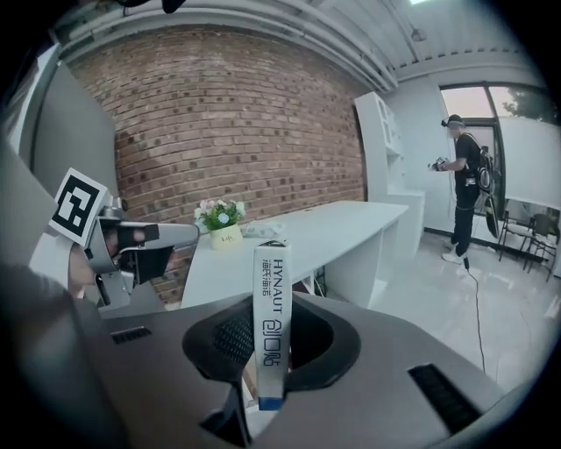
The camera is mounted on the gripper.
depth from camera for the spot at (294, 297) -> Maybe 3.6 in.
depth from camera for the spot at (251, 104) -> Maybe 26.7 in.
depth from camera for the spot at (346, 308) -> Maybe 2.8 in.
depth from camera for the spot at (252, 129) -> Maybe 28.5 in.
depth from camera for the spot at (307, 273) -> Maybe 11.7 in.
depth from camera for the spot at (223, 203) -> Maybe 18.7 in.
